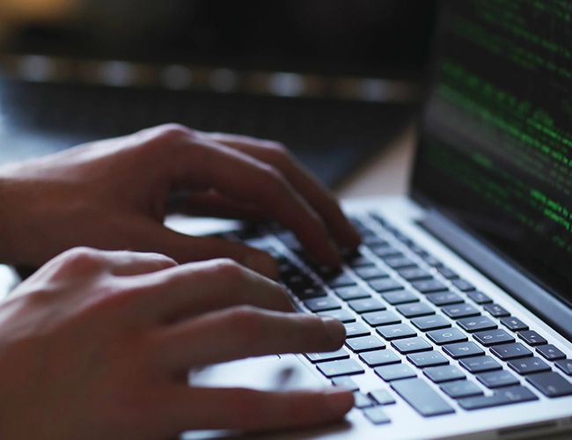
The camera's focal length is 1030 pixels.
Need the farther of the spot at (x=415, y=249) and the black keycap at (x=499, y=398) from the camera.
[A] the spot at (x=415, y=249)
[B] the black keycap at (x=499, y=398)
[A]
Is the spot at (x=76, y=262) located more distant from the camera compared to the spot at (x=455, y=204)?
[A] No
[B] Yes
[A]
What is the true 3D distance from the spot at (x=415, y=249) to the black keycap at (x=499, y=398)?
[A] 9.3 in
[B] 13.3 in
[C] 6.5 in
[C]
